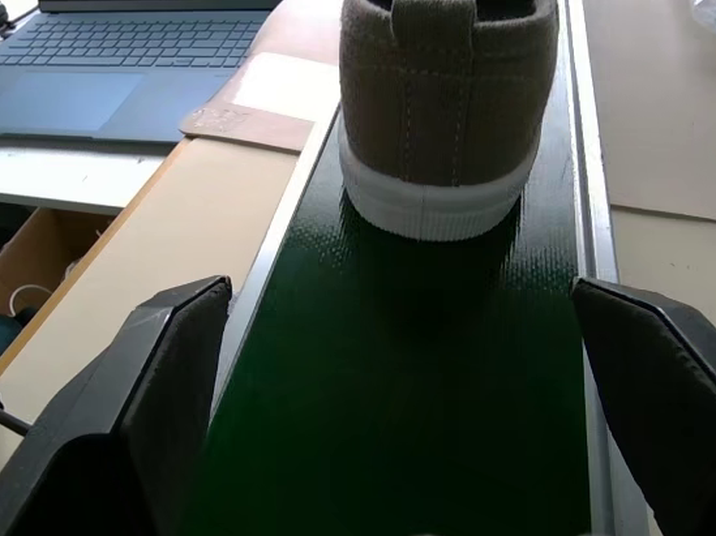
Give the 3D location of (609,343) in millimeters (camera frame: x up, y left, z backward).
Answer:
(-13, -44, -90)

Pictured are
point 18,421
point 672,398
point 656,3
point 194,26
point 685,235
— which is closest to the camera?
point 672,398

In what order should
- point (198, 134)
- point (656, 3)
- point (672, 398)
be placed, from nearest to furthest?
1. point (672, 398)
2. point (198, 134)
3. point (656, 3)

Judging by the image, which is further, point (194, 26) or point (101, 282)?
point (194, 26)

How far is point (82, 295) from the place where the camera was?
20.9cm

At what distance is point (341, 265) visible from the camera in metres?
0.173

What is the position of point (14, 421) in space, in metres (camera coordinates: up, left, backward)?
(-0.048, 0.106, -0.157)

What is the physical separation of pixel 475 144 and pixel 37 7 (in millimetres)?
696

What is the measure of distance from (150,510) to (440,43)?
110mm

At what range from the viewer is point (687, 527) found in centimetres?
6.8

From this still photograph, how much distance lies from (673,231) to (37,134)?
0.469m

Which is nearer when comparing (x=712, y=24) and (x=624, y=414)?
(x=624, y=414)

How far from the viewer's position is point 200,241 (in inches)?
8.72

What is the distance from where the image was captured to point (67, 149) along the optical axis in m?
0.424

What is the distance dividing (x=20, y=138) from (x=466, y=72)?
1.476ft

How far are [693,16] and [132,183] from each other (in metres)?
0.404

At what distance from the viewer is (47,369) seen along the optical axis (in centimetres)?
18.5

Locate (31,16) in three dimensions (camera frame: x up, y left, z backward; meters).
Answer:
(0.301, 0.389, -0.607)

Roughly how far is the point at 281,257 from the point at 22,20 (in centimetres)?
63.1

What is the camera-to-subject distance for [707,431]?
6.5 cm

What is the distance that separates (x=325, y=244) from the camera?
18.6 cm

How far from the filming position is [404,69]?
12.9cm

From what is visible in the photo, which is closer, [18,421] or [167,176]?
[18,421]
